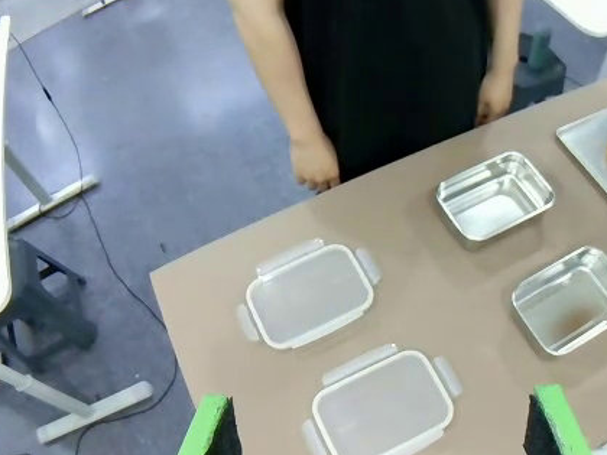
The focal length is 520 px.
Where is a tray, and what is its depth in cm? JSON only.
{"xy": [503, 192], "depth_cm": 92.4}
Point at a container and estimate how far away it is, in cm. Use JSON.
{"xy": [580, 295], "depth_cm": 82.1}
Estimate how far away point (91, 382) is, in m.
1.626
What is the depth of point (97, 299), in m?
1.773
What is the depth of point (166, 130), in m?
2.150
